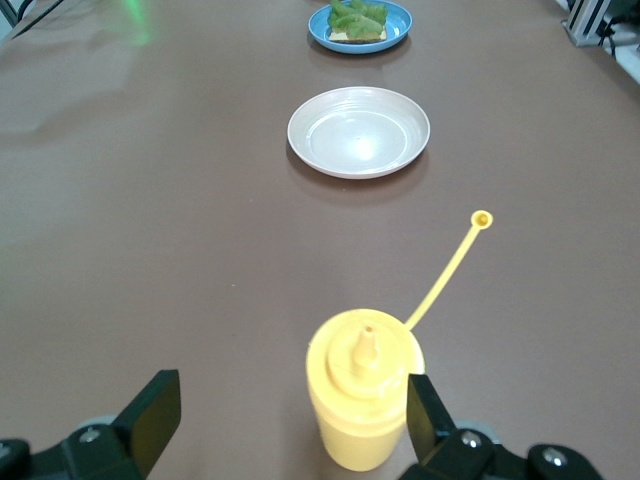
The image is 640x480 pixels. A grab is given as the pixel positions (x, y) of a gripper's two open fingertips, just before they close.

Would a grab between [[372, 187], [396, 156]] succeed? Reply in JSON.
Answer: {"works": false, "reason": "off_balance"}

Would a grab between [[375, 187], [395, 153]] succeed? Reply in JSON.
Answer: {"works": false, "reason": "slips"}

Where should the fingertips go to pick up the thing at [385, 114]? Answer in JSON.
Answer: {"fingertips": [[368, 155], [405, 184]]}

